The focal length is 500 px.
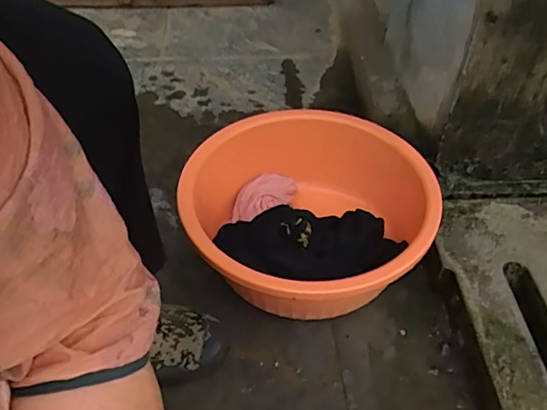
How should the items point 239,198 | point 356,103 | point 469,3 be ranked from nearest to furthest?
point 469,3 < point 239,198 < point 356,103

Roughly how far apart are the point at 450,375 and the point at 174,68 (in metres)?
0.91

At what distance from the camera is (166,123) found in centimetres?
103.8

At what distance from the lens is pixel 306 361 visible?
64.4 cm

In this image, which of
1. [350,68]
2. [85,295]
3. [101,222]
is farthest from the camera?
[350,68]

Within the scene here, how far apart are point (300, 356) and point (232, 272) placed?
15.9cm

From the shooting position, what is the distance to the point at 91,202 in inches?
13.20

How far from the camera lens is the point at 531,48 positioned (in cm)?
61.3

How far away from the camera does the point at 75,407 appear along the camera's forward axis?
296mm

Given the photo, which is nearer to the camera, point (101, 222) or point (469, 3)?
point (101, 222)

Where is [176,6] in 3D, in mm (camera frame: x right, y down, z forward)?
(-269, -554, 1417)

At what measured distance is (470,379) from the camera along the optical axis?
0.62 meters

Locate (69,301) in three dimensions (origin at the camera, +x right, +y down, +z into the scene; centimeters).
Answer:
(-11.4, 5.4, 29.1)

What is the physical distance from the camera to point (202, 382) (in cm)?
63.2

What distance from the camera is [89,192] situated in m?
0.34

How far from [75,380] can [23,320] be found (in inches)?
2.15

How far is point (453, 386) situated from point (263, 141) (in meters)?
0.45

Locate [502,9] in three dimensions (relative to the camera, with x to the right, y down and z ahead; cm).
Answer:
(27.2, -23.2, 57.7)

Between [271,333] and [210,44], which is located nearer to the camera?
[271,333]

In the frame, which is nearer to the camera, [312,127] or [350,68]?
[312,127]

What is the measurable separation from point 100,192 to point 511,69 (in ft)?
1.80

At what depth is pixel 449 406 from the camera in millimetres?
602

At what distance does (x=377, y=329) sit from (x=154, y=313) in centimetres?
41.1
